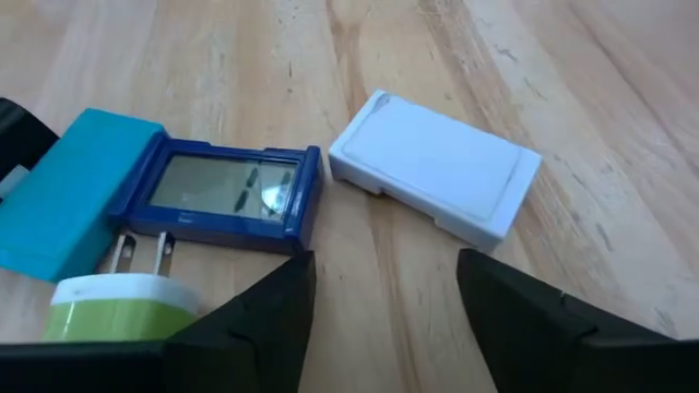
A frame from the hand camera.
**Question:** Based on this wrist cam shot, is the teal block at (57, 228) left of where the TCP is now?
**Answer:** Yes

**Question:** Camera-to-teal block range, in m?
**Answer:** 0.100 m

**Question:** In the gripper's frame of reference, is the teal block up or down from the jaws' axis, and how much, in m?
**Answer:** 0.013 m up

